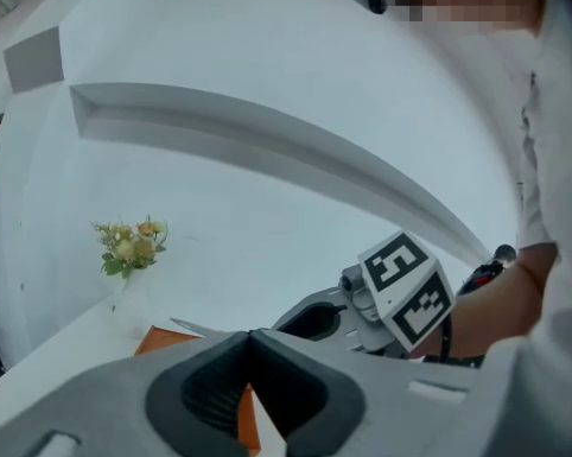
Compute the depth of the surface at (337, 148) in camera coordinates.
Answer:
64.0 cm
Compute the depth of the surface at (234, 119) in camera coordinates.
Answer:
56.2 cm
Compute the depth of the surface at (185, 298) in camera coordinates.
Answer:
55.6 cm
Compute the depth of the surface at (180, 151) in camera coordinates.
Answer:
54.5 cm
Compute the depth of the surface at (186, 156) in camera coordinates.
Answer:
55.3 cm
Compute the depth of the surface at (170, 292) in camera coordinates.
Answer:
53.6 cm
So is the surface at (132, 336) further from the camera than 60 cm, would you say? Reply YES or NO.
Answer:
NO
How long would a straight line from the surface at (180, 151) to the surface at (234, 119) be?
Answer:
21.8 cm
